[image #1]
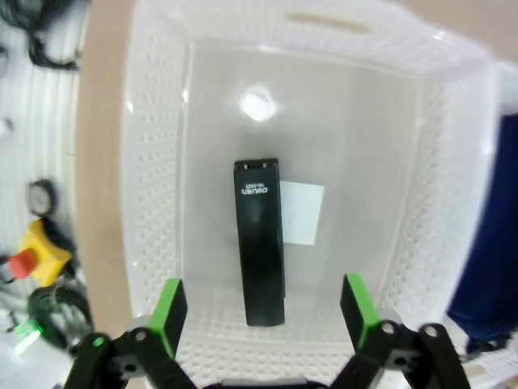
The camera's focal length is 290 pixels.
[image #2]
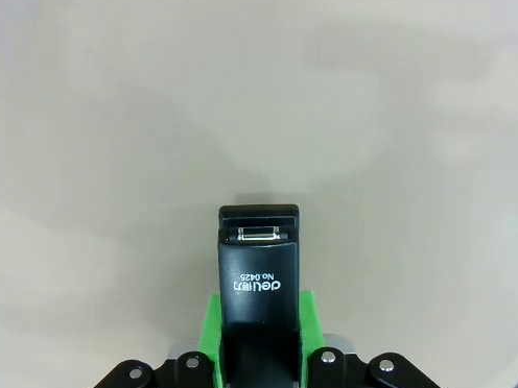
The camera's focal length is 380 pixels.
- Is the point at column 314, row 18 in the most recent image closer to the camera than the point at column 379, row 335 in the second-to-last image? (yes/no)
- no
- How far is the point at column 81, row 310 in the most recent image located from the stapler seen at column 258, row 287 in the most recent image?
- 0.137 metres
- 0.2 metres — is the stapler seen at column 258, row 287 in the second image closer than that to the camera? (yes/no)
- yes
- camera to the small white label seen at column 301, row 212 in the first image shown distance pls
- 0.230 metres
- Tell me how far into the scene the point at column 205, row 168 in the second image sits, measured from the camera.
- 0.164 metres
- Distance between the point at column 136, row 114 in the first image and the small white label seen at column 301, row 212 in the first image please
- 0.143 metres
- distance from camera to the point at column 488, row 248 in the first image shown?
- 0.198 metres
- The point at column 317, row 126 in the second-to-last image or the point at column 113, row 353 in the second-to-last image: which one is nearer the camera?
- the point at column 113, row 353 in the second-to-last image
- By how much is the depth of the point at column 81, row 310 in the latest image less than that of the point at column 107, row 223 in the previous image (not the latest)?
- 0.042 metres
